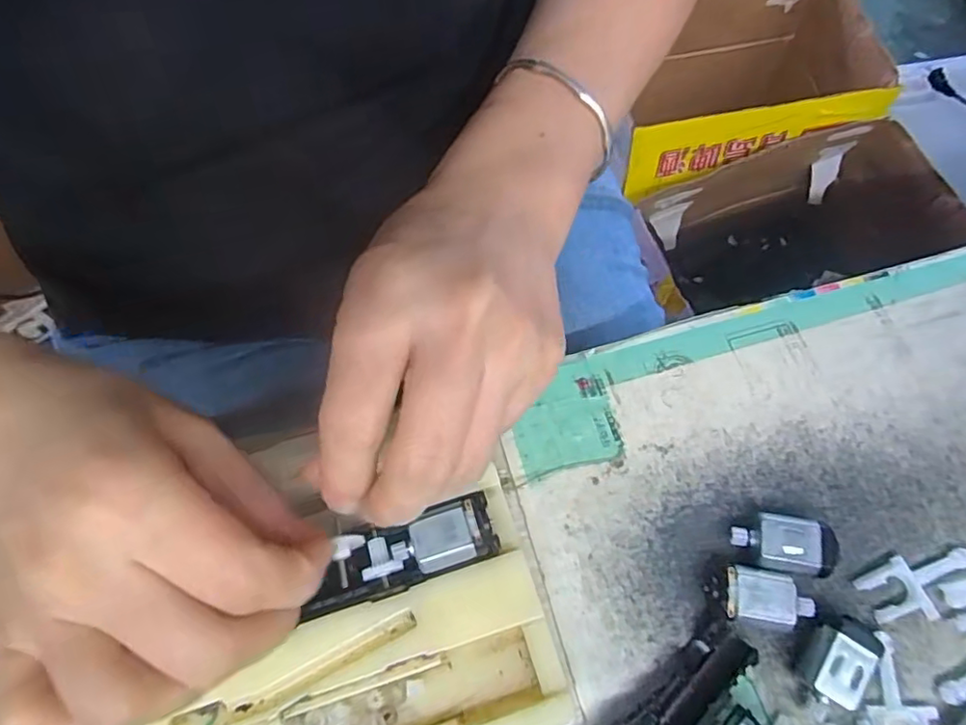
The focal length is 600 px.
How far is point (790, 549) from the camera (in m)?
0.20
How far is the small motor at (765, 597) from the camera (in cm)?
20.6
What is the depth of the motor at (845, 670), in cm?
19.6
